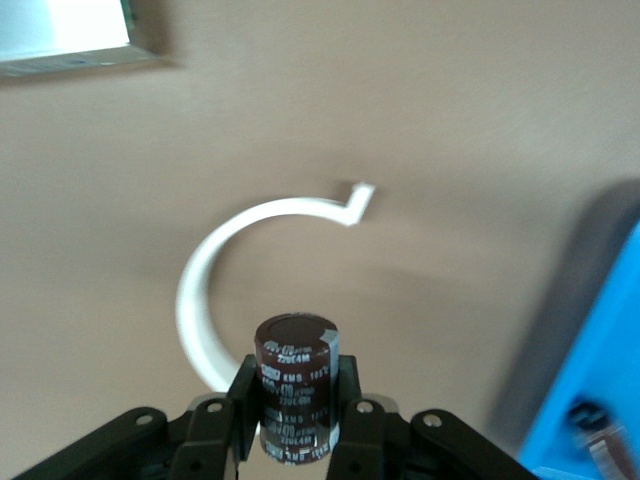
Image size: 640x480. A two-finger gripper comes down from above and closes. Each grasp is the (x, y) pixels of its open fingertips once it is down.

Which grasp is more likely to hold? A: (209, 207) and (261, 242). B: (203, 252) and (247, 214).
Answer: A

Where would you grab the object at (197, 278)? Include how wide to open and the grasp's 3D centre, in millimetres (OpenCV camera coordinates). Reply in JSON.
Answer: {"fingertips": [[200, 224], [240, 252]], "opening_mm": 33, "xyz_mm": [-70, -4, 265]}

